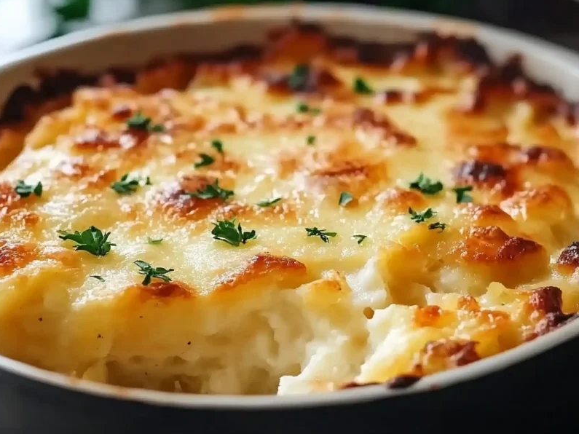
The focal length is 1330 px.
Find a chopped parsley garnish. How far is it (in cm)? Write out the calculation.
Location: (89, 240)
Edge pixels: (58, 234), (113, 246)
Size in the image = sqrt((113 - 58)**2 + (246 - 234)**2) = 56 px
Real size ~ 1.8 cm
Distance = focal length * real size / size in the image = 1330 * 1.8 / 56 = 42.8 cm
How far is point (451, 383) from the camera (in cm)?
34.2
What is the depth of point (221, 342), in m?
0.41
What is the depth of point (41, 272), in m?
0.41
